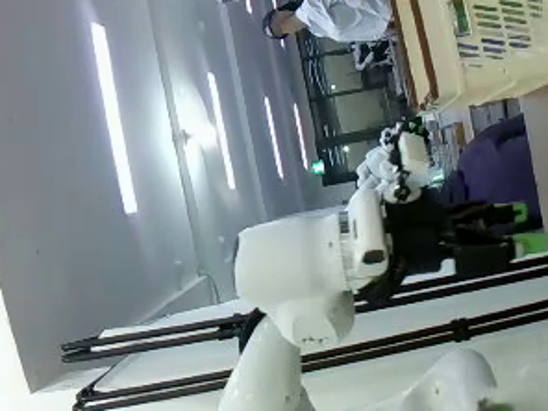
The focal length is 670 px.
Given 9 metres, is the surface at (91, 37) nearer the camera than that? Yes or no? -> Yes.
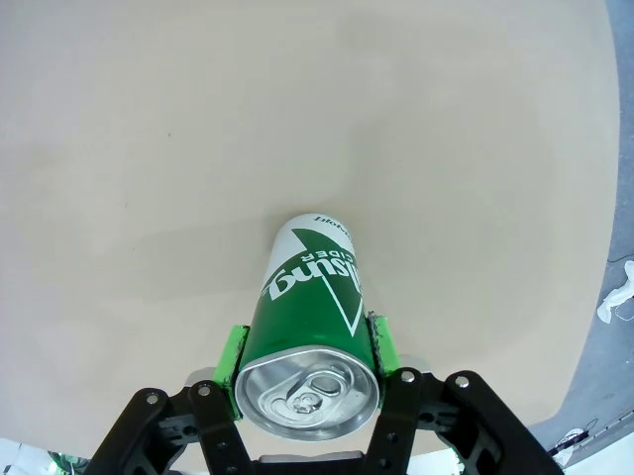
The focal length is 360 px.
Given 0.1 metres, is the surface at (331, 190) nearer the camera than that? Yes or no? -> No.
